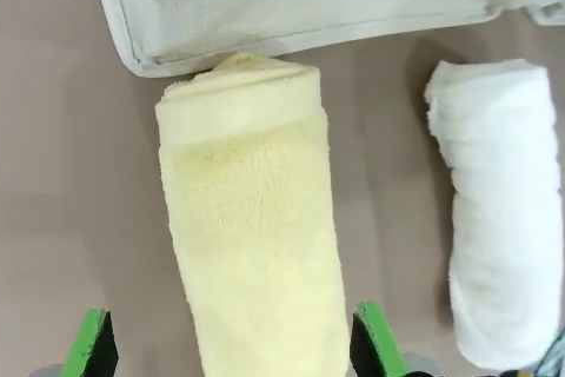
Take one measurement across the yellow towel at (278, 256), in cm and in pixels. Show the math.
Physical size ≈ 7.5 cm
Endpoints: (180, 267), (337, 251)
Size in pixels = √((337 − 180)² + (267 − 251)²) = 158 px
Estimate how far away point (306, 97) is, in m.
0.177
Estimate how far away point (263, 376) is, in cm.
19.4
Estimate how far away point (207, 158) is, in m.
0.176
